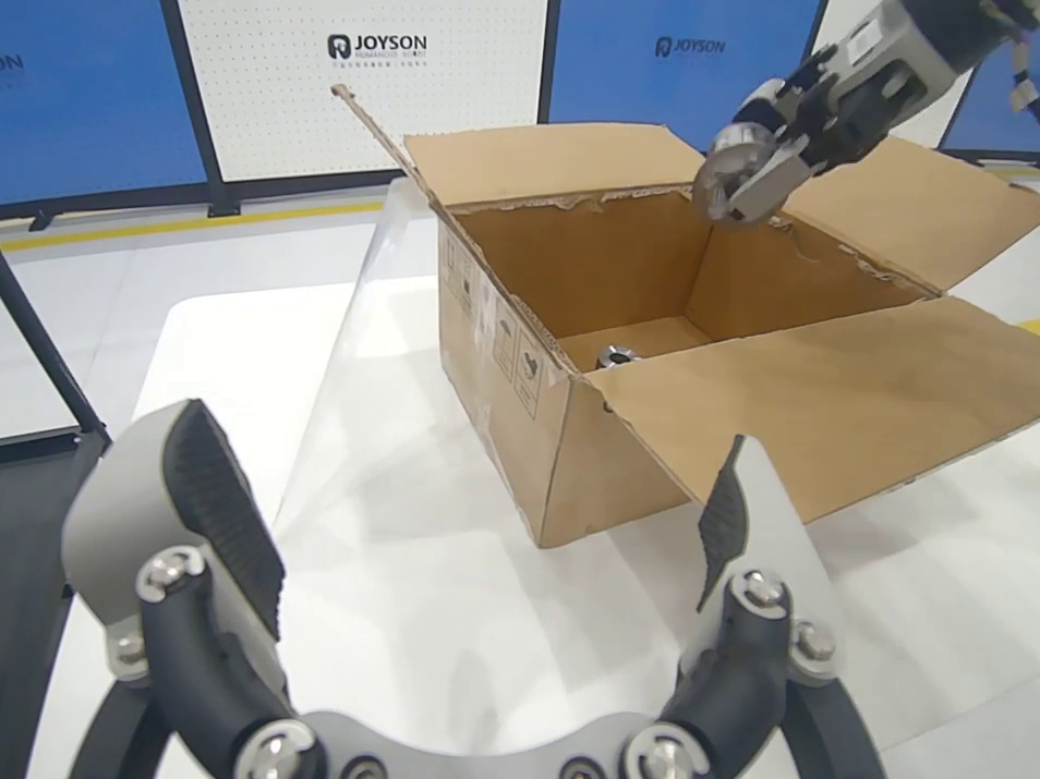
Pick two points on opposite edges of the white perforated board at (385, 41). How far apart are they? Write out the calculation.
True span ≈ 143.7 cm
Edge pixels: (189, 41), (542, 41)
Apparent span = 542 - 189 = 353 px
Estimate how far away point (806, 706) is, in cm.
7.5
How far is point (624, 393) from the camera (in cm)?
24.8
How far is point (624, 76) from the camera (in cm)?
240.8
